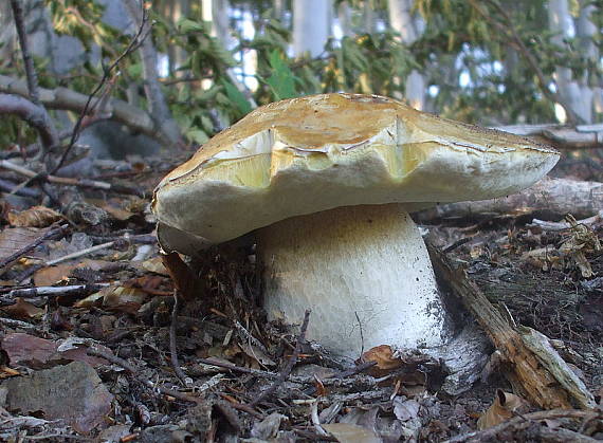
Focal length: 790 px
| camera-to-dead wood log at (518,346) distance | 33.5 cm. |
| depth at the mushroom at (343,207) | 35.9 cm. |
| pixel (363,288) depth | 35.7 cm. |
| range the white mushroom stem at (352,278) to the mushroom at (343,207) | 3.3 cm. |
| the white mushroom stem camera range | 35.8 cm. |
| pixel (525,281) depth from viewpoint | 40.8 cm. |
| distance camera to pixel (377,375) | 34.2 cm. |
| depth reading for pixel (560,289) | 39.8 cm. |
